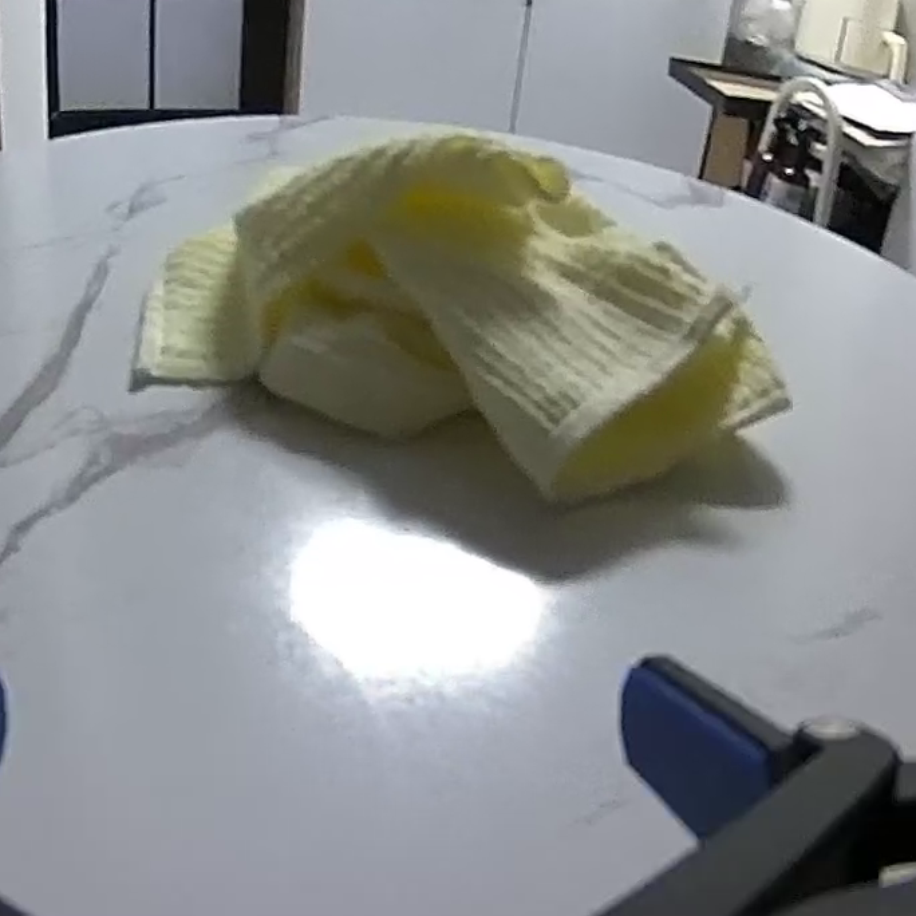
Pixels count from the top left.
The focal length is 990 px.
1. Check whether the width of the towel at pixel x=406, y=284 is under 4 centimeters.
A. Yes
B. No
B
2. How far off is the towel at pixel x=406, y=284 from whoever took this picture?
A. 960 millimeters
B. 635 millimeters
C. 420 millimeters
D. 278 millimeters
D
